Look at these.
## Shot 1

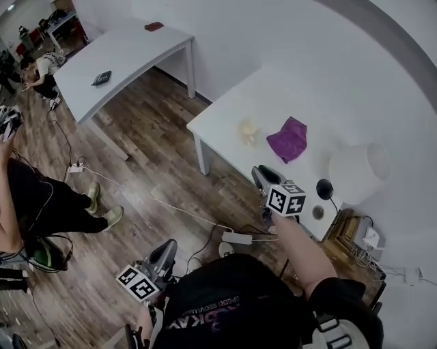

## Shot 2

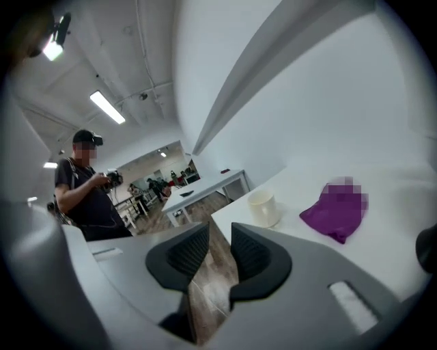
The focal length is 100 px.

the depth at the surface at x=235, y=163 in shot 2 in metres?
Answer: 1.31 m.
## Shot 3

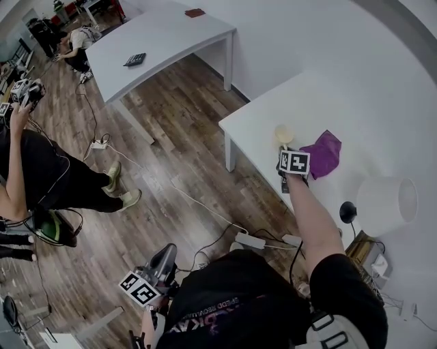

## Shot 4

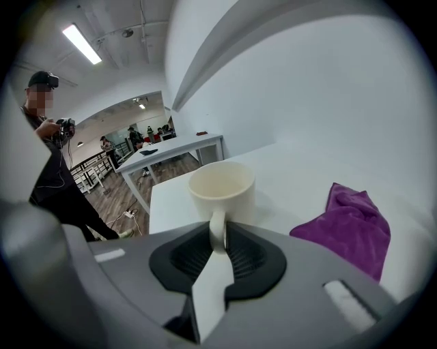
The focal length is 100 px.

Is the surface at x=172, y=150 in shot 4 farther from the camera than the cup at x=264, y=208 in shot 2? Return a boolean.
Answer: True
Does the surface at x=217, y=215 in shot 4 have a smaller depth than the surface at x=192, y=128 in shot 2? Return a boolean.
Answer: True
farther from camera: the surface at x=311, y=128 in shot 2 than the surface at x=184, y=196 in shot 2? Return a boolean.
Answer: False
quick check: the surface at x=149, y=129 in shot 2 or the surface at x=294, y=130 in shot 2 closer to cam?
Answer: The surface at x=294, y=130 in shot 2.
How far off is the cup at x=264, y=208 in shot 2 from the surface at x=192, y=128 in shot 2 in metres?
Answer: 1.98 m.
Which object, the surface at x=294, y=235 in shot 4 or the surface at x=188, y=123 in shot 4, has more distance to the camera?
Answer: The surface at x=188, y=123 in shot 4.
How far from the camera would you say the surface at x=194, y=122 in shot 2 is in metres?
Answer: 1.57 m.
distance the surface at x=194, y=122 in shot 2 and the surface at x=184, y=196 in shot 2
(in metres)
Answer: 1.18 m.
